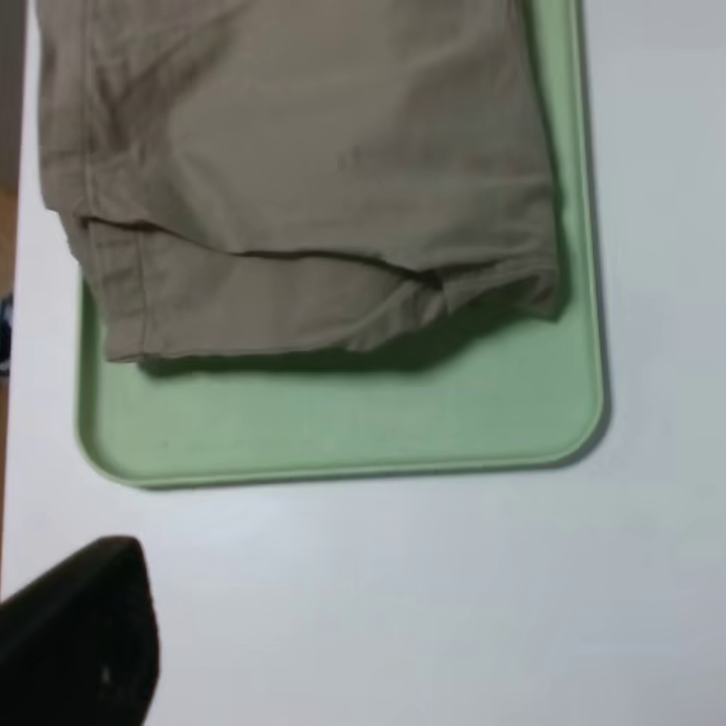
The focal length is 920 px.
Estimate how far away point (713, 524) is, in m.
0.448
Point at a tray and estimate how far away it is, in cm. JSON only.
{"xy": [348, 430], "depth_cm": 46.0}
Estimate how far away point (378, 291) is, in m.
0.418
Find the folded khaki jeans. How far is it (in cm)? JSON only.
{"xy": [301, 197], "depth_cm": 42.4}
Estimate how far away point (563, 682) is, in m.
0.436
